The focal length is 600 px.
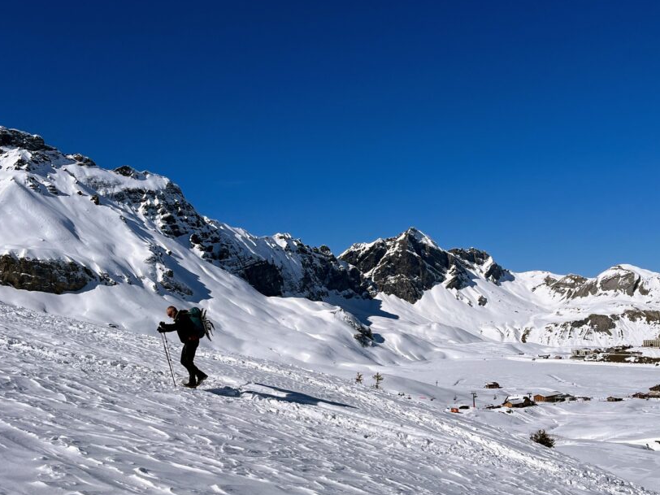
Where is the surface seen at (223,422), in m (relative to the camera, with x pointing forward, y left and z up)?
(10.85, 1.88, -3.15)

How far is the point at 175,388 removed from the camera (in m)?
13.6

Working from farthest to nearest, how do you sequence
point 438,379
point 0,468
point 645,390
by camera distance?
point 438,379
point 645,390
point 0,468

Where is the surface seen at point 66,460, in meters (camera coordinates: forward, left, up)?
(6.59, 2.80, -2.29)

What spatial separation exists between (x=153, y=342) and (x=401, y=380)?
33646mm

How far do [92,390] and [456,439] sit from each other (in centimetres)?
822

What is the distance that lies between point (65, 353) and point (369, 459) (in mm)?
8748

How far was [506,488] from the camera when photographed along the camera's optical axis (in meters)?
10.2

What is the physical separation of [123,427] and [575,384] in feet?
217

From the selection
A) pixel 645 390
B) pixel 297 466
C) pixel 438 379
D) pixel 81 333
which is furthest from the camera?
pixel 438 379

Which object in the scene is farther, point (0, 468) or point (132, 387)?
point (132, 387)

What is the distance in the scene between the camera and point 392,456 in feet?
35.9

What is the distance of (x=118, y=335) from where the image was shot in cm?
2150

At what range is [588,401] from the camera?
4623 centimetres

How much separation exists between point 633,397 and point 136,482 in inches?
2000

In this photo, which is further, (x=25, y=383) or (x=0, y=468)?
(x=25, y=383)

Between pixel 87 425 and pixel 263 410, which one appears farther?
pixel 263 410

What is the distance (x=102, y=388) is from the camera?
12.0 metres

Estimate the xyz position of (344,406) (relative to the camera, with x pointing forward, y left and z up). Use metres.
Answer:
(15.57, -0.40, -4.17)

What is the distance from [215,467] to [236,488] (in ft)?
2.99

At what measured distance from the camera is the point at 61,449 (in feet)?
22.9

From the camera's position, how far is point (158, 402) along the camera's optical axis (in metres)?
11.6

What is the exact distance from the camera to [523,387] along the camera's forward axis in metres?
63.2
